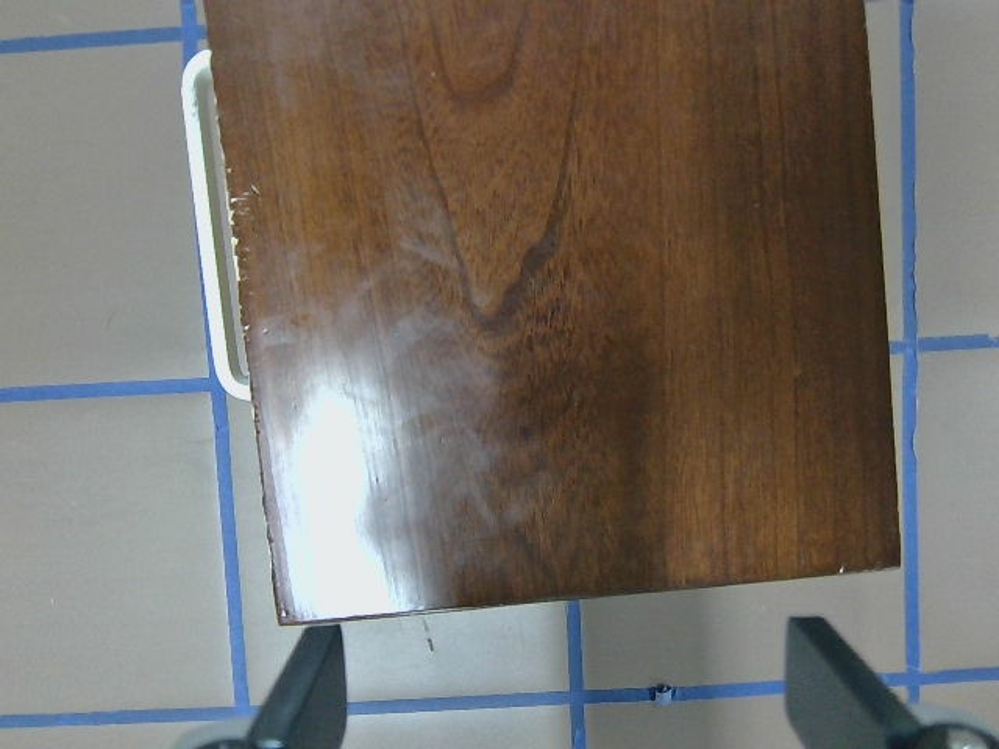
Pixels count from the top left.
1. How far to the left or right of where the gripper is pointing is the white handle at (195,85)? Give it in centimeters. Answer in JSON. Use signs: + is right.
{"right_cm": -15.8}
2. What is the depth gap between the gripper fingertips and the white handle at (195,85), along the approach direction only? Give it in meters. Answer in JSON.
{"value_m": 0.198}
